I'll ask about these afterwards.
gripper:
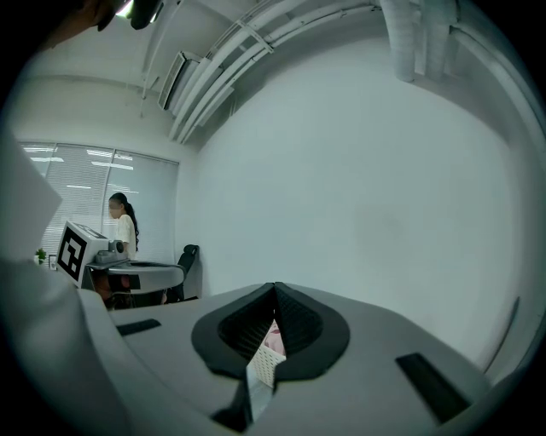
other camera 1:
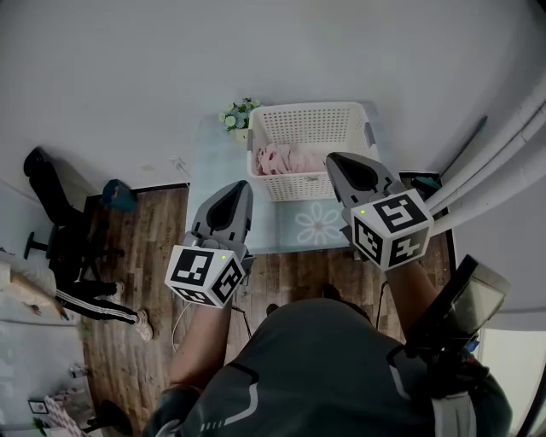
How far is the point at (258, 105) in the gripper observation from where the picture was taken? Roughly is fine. About 0.9 m.
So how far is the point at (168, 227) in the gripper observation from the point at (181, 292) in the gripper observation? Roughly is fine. About 1.0 m.
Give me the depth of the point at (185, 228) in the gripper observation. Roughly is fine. About 1.8 m.
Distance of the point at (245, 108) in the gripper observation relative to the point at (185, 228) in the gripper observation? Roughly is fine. About 1.8 m.
